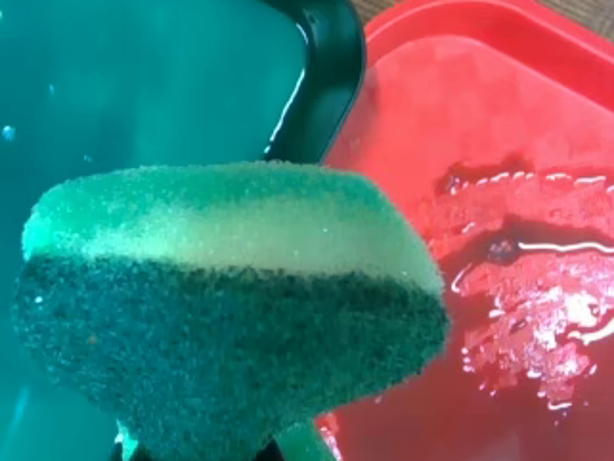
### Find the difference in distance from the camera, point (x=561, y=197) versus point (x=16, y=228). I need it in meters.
0.04 meters.

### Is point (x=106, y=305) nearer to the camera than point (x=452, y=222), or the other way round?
Point (x=106, y=305).

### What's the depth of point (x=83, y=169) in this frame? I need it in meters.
0.20 meters.

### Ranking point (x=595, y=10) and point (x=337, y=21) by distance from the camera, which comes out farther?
Point (x=595, y=10).

